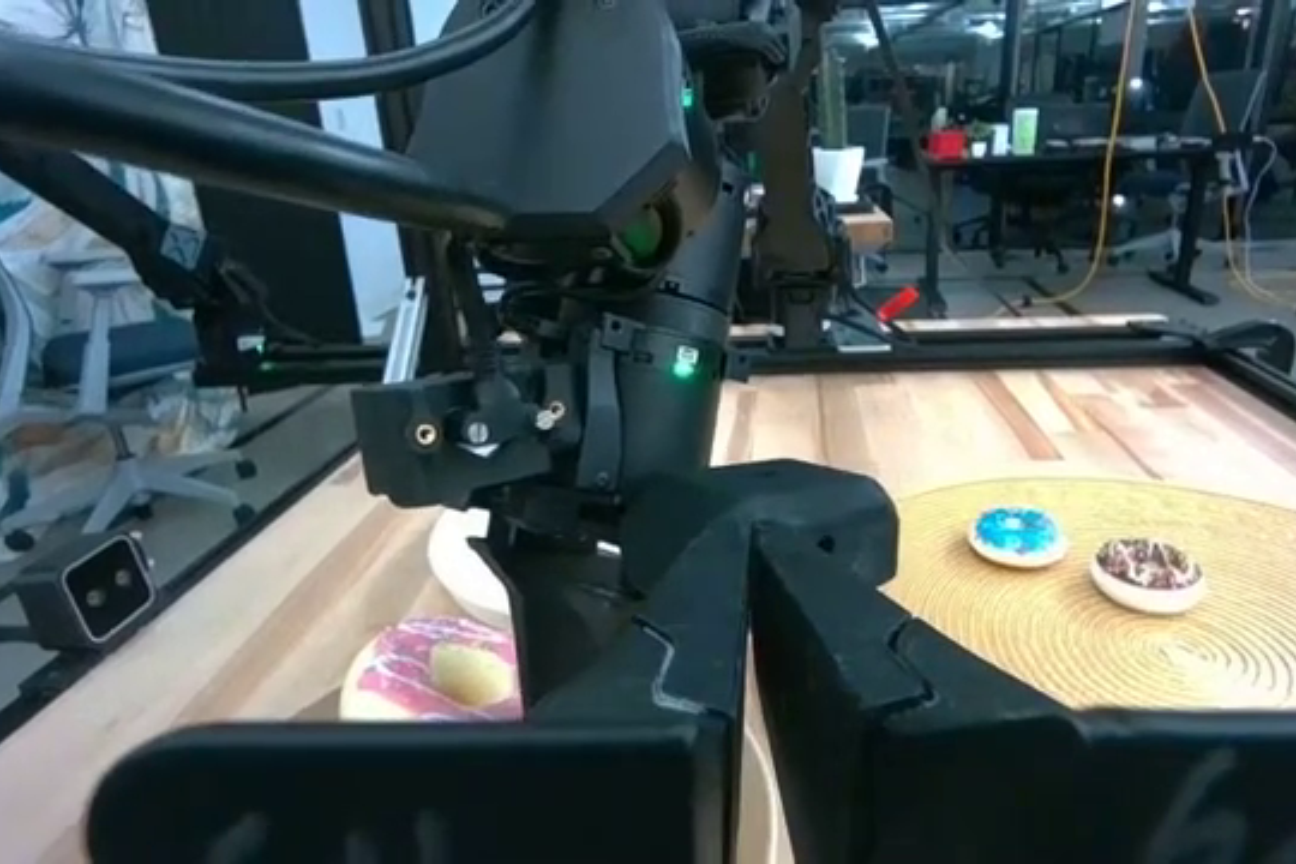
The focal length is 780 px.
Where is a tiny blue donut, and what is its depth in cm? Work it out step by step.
Pixel: (1016, 531)
Opposite edges: (975, 531), (1059, 531)
Size in the image = 1059 − 975 = 84 px
Real size ≈ 4.4 cm
Depth = focal length × real size ÷ size in the image = 780 × 4.4 ÷ 84 = 40.9 cm
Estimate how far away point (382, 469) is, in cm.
19.3
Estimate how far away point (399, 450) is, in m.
0.19
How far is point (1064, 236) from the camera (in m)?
4.19
